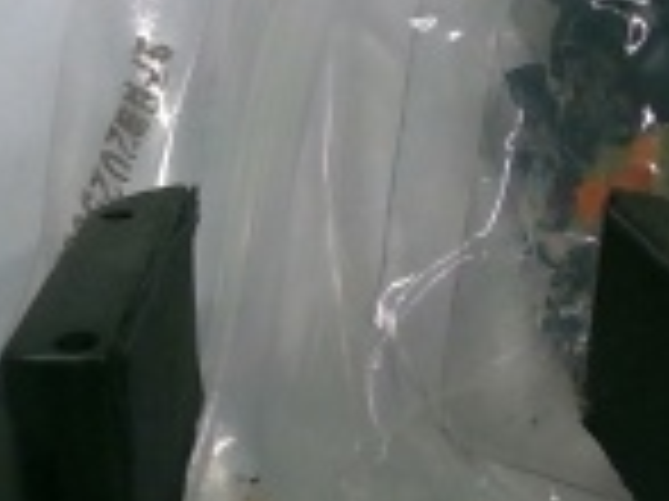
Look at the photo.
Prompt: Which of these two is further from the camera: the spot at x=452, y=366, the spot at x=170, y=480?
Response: The spot at x=452, y=366.

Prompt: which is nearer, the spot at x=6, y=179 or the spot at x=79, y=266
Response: The spot at x=79, y=266.

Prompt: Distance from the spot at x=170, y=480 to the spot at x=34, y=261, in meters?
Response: About 0.036 m.

